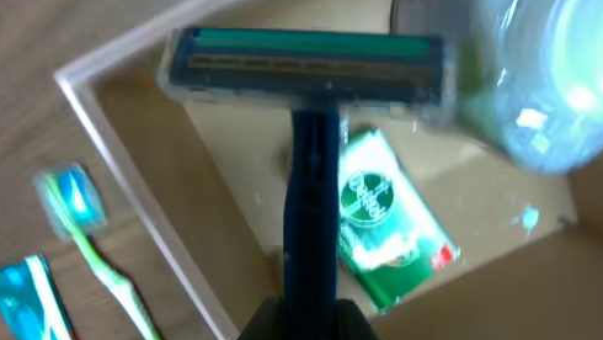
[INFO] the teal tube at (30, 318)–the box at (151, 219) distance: 173mm
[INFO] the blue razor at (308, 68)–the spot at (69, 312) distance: 245mm
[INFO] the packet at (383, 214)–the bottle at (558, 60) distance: 123mm
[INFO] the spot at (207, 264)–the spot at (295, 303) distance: 76mm
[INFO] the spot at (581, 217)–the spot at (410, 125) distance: 122mm
